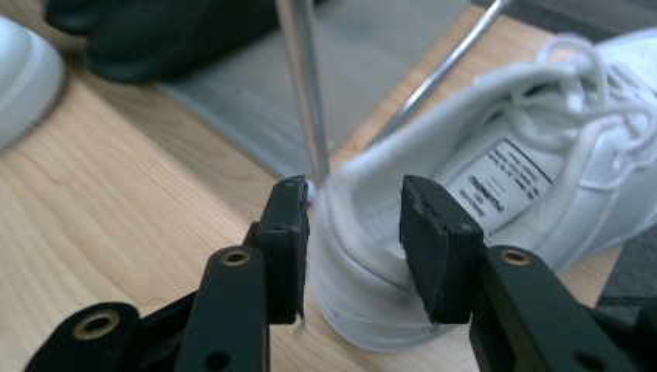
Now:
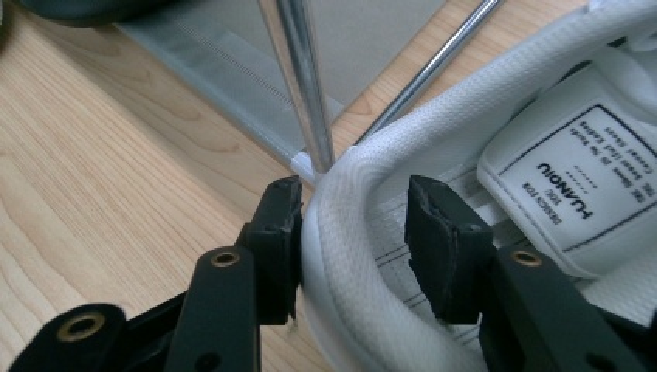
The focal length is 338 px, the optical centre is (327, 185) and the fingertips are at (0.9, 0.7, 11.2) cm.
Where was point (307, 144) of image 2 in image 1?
[311, 169]
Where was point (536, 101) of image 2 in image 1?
[468, 136]
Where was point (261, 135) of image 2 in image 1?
[271, 165]
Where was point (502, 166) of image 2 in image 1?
[446, 179]
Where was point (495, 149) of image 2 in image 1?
[442, 168]
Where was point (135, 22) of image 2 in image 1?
[170, 81]
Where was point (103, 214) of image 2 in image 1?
[142, 230]
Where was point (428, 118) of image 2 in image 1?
[391, 146]
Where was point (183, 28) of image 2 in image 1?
[210, 86]
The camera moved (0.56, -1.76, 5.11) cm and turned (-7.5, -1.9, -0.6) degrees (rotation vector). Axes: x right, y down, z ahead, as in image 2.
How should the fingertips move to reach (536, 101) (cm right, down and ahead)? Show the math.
Same point in image 1: (468, 136)
Lens distortion: small
Corrected for the turn = (468, 136) rotated by (7.5, 1.9, 0.6) degrees = (486, 90)
Disparity in x = 486 - 536 = -50 px
Pixels from centre = 486 - 327 = 159 px
Depth = (focal length × move right - pixels from centre × move ahead) / disparity = (338 × 0.56 - 159 × 5.11) / (-50) = (189.28 - 812.49) / (-50) = -623.21 / (-50) = 12.5 cm
Right of the camera = (x - centre x) × depth / focal length = (536 - 327) × 12.5 / 338 = 7.7 cm
Down from the camera = (y - centre y) × depth / focal length = (101 - 185) × 12.5 / 338 = -3.1 cm
From the fingertips = (right, down, depth) - fingertips = (7.7, -3.1, 12.5) - (0.9, 0.7, 11.2) = (6.8, -3.8, 1.3) cm
Is that point where the fingertips would close? no
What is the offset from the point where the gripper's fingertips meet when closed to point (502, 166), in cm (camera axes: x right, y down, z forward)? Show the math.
Same point in image 1: (446, 179)
Lens distortion: small
Corrected for the turn = (446, 179) rotated by (7.5, 1.9, 0.6) degrees = (460, 135)
Disparity in x = 460 - 502 = -42 px
Pixels from centre = 460 - 327 = 133 px
Depth = (focal length × move right - pixels from centre × move ahead) / disparity = (338 × 0.56 - 133 × 5.11) / (-42) = (189.28 - 679.63) / (-42) = -490.35 / (-42) = 11.7 cm
Right of the camera = (x - centre x) × depth / focal length = (502 - 327) × 11.7 / 338 = 6.1 cm
Down from the camera = (y - centre y) × depth / focal length = (166 - 185) × 11.7 / 338 = -0.7 cm
From the fingertips = (right, down, depth) - fingertips = (6.1, -0.7, 11.7) - (0.9, 0.7, 11.2) = (5.2, -1.4, 0.5) cm
Is that point where the fingertips would close? no
